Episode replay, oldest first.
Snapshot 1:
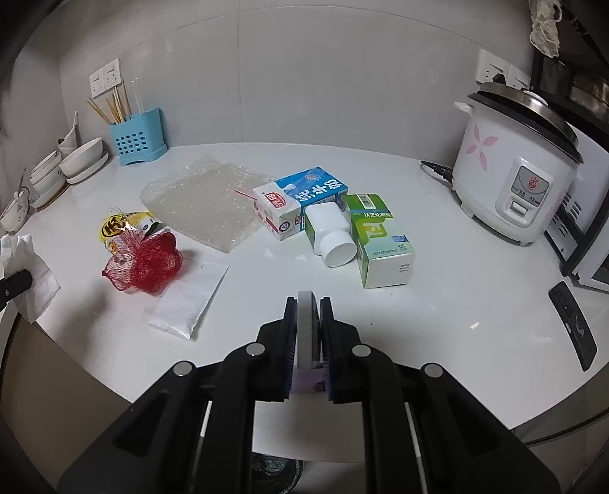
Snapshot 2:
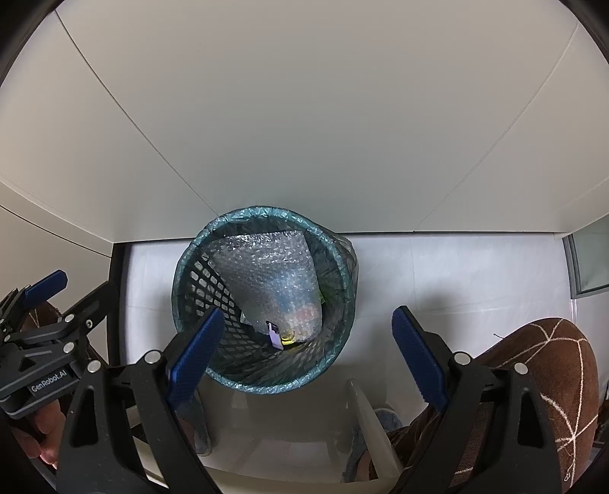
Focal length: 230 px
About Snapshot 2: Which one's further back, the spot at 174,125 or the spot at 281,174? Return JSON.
{"estimate": "spot at 281,174"}
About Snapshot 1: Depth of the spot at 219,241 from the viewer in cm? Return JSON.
{"estimate_cm": 28.0}
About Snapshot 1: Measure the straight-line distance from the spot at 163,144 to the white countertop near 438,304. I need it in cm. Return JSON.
{"estimate_cm": 70.1}
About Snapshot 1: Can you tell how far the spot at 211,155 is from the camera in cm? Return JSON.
{"estimate_cm": 47.3}
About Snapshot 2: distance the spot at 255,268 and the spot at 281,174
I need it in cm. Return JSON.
{"estimate_cm": 16.9}
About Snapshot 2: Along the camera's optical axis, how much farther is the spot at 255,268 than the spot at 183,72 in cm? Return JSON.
{"estimate_cm": 25.8}
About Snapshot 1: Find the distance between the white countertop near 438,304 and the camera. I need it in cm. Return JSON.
{"estimate_cm": 22.5}
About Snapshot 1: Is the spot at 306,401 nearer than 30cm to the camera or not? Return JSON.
{"estimate": true}
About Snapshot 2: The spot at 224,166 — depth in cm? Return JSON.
{"estimate_cm": 24.3}
